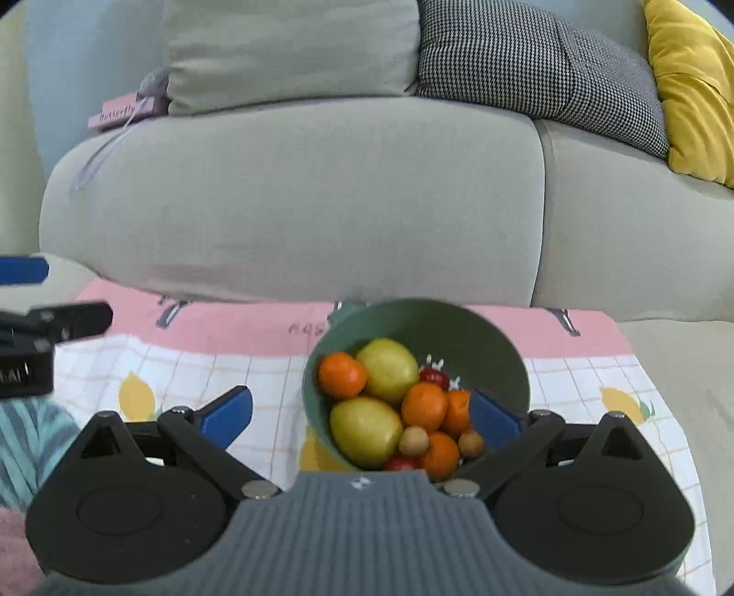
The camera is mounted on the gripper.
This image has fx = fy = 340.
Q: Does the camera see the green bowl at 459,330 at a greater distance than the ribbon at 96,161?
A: No
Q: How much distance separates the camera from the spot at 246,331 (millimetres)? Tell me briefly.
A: Measured from the camera, the spot at 246,331 is 377 millimetres away.
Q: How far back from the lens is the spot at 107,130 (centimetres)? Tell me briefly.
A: Seen from the camera, the spot at 107,130 lies at a depth of 37.5 centimetres.
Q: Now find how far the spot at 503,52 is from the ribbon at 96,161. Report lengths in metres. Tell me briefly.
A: The ribbon at 96,161 and the spot at 503,52 sit about 0.606 metres from each other.
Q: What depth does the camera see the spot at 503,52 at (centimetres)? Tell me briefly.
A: The spot at 503,52 lies at roughly 31.5 centimetres from the camera.
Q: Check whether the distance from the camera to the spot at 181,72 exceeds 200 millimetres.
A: Yes
